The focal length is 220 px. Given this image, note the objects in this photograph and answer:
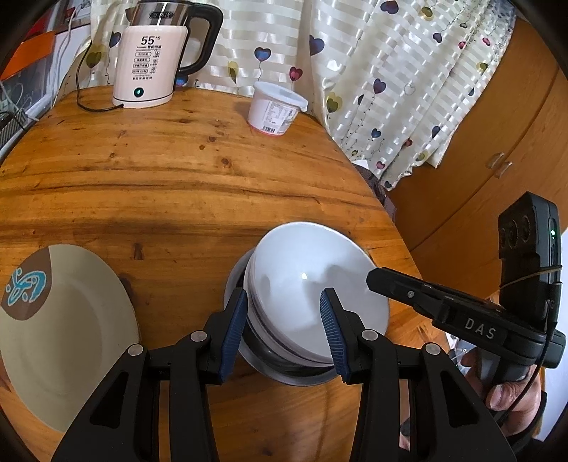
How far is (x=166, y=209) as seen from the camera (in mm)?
217

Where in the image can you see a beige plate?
[71,331]

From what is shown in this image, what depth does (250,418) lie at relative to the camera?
0.437 feet

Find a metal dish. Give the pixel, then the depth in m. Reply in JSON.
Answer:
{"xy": [301, 377], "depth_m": 0.136}

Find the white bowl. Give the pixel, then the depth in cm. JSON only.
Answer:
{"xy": [312, 281], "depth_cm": 18.4}

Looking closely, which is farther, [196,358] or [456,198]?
[456,198]

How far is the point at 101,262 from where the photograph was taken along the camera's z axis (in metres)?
0.12

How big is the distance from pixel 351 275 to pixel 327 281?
22mm

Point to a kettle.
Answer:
(152, 60)

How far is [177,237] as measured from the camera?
8.04 inches

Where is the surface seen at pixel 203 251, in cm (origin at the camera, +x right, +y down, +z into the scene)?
(-8.0, 1.3, 20.9)

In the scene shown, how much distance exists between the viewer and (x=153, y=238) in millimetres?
192

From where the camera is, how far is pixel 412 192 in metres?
0.93

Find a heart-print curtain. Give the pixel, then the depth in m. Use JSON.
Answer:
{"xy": [372, 71], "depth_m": 0.485}

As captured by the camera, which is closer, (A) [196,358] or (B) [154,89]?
(A) [196,358]

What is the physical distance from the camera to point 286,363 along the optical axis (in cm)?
13.2

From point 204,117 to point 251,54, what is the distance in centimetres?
29.0

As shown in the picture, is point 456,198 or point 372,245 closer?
point 372,245

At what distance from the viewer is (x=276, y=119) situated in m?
0.39

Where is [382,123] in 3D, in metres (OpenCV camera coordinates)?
(0.430, -0.494, 0.778)

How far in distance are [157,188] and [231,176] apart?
105 millimetres

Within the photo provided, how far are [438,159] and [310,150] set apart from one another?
762 mm
